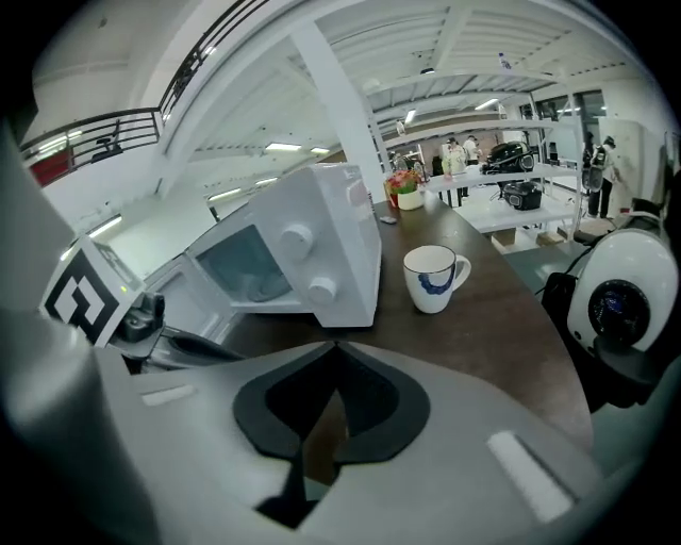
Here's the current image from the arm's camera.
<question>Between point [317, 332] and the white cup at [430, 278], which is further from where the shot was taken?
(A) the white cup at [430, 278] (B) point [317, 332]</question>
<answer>(B)</answer>
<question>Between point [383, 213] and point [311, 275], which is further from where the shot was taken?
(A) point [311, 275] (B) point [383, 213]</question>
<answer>(B)</answer>
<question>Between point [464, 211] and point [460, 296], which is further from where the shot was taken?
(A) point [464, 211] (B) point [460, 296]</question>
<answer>(A)</answer>
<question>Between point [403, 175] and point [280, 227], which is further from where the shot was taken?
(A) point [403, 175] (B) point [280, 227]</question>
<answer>(A)</answer>
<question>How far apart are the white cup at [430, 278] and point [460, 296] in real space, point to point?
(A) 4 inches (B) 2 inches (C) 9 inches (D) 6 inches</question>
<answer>(A)</answer>
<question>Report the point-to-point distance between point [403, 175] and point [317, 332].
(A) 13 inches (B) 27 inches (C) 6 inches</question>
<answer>(B)</answer>
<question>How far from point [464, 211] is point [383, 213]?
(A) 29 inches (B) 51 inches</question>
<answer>(B)</answer>
